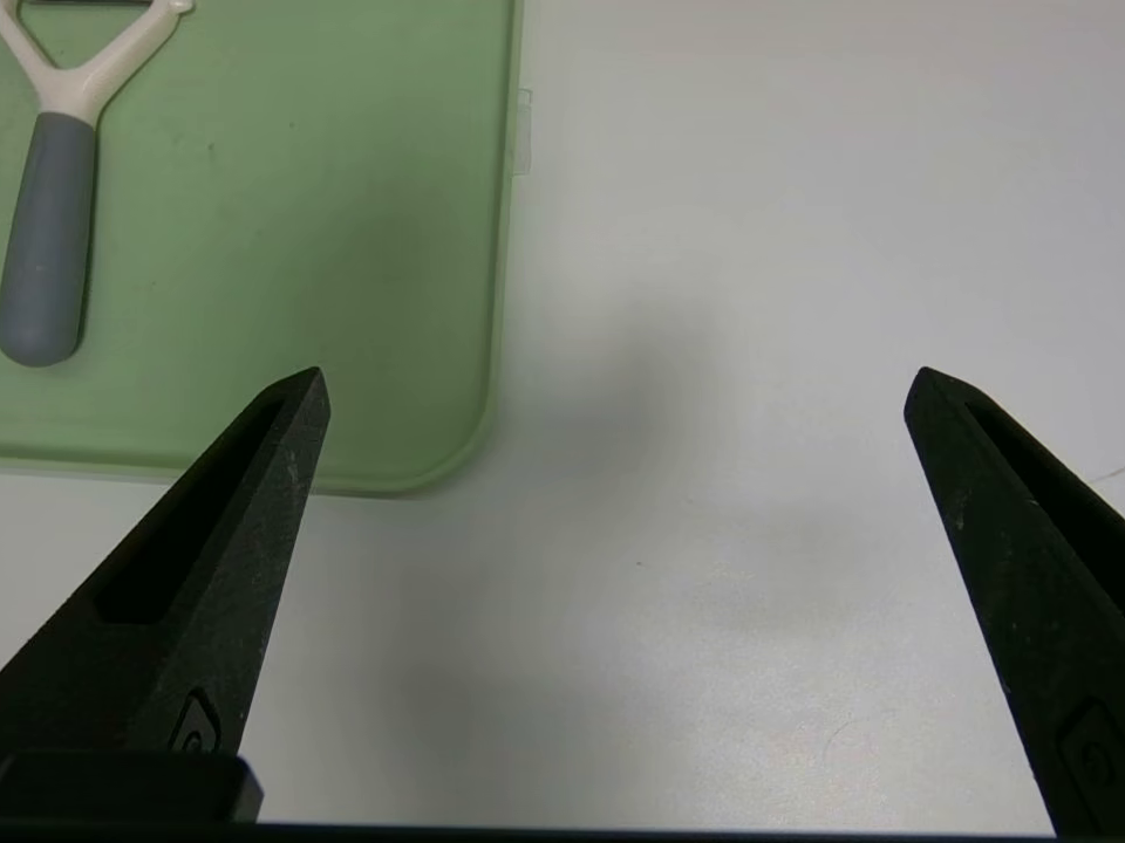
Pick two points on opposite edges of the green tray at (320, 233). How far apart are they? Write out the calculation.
True size ~ 14.8 cm
Edge pixels: (154, 54), (154, 467)
Size in the image = 467 - 54 = 413 px
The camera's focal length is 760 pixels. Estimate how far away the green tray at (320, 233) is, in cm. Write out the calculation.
Depth = focal length * true size / size in the image = 760 * 14.8 / 413 = 27.2 cm
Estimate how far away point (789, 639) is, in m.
0.240
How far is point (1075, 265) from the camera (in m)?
0.244
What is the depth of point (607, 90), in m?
0.261
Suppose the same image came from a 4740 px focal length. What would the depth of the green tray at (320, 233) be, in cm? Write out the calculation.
Depth = focal length * true size / size in the image = 4740 * 14.8 / 413 = 169.9 cm
